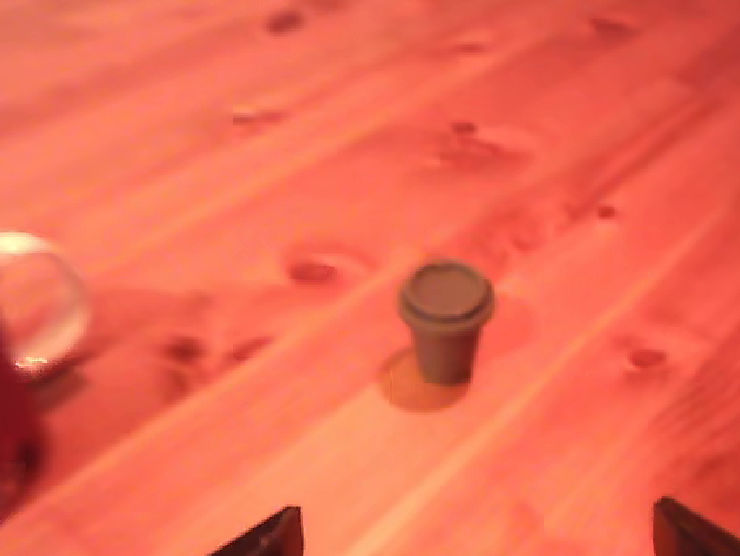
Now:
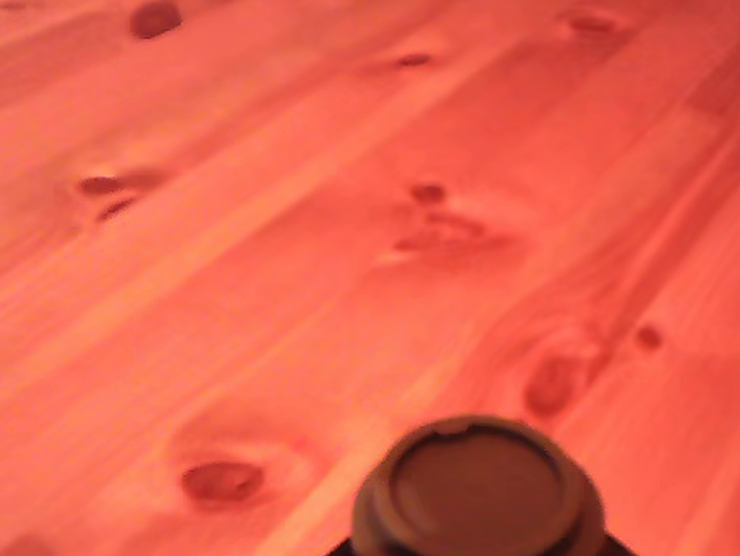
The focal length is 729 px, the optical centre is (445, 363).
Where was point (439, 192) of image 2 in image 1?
[472, 127]
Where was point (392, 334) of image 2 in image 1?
[427, 204]
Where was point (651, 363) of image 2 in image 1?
[604, 225]
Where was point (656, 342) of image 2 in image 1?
[611, 214]
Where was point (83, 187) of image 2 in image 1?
[232, 119]
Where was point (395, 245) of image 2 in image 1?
[437, 157]
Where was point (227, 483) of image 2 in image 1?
[314, 273]
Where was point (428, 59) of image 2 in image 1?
[477, 47]
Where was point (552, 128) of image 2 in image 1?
[563, 90]
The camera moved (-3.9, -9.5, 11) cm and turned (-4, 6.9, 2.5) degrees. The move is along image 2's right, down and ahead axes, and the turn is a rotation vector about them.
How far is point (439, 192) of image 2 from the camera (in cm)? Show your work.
Same point in image 1: (472, 127)
Lens distortion: small
Corrected for the turn = (472, 127) rotated by (4, -6.9, -2.5) degrees = (372, 69)
Parallax in y = 69 − 192 = -123 px
Pixels from centre = 69 − 363 = -294 px
Depth = (focal length × move down − pixels from centre × move ahead) / parallax = (729 × (-9.5) − (-294) × 11) / (-123) = (-6925.5 − (-3234)) / (-123) = -3691.5 / (-123) = 30.0 cm
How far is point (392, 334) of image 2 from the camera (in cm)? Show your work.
Same point in image 1: (427, 204)
Lens distortion: small
Corrected for the turn = (427, 204) rotated by (4, -6.9, -2.5) degrees = (329, 151)
Parallax in y = 151 − 334 = -183 px
Pixels from centre = 151 − 363 = -212 px
Depth = (focal length × move down − pixels from centre × move ahead) / parallax = (729 × (-9.5) − (-212) × 11) / (-183) = (-6925.5 − (-2332)) / (-183) = -4593.5 / (-183) = 25.1 cm
